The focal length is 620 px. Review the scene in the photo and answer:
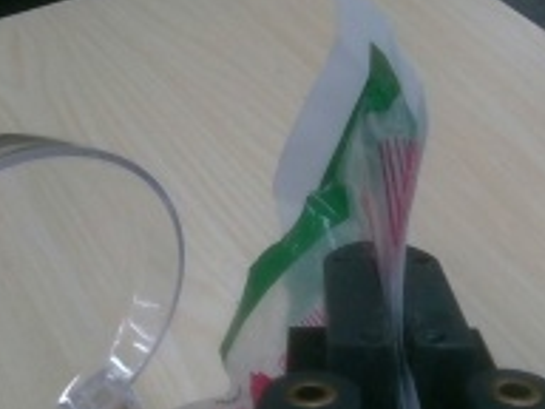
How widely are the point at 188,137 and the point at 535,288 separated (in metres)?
0.22

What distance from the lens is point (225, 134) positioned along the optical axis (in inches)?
15.25

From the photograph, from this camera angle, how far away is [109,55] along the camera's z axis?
0.44 metres

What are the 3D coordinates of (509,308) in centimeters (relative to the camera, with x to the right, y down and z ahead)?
(12.2, 5.3, 30.6)

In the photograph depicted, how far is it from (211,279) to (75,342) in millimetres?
71

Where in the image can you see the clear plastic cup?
(1, 305)

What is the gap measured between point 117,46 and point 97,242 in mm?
169

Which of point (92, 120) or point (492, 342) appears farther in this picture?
point (92, 120)

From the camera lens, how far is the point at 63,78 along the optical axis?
1.377 feet

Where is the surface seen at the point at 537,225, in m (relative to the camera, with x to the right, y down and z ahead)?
(0.151, 0.012, 0.342)

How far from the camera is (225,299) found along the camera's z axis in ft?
1.02

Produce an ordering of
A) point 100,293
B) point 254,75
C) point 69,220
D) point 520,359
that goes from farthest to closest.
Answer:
point 254,75
point 69,220
point 100,293
point 520,359

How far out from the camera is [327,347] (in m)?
0.08

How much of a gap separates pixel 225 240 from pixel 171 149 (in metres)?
0.08

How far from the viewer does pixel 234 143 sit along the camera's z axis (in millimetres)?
382

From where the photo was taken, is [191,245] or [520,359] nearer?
[520,359]

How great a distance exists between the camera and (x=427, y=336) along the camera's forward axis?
0.257 ft

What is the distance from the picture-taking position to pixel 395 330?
3.24 inches
